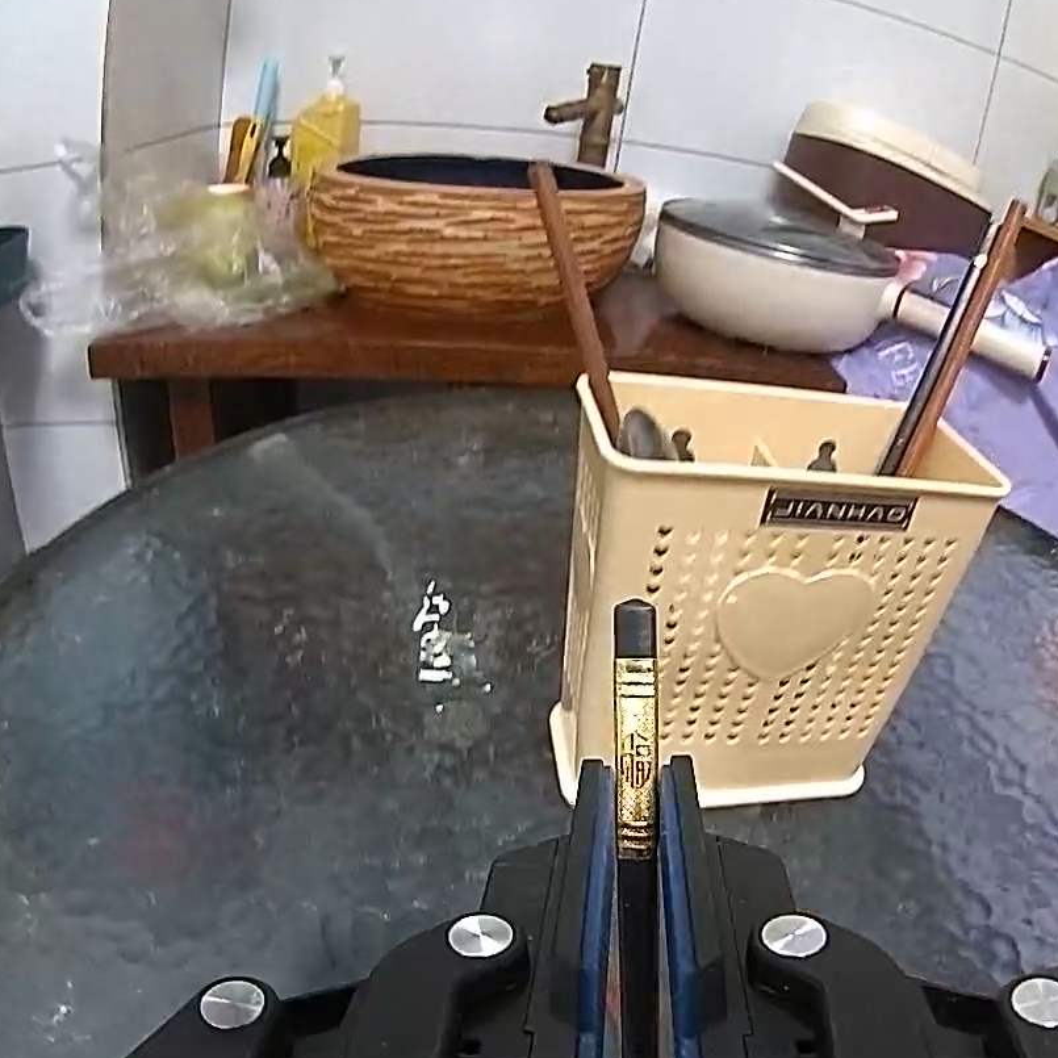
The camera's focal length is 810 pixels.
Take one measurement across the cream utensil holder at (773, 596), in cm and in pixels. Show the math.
True size ≈ 16.8 cm
Edges: (764, 800), (797, 390)
Apparent size = √((797 - 764)² + (800 - 390)²) = 411 px
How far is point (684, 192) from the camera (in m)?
1.124
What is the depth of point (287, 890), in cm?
25.5
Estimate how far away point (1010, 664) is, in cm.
44.5
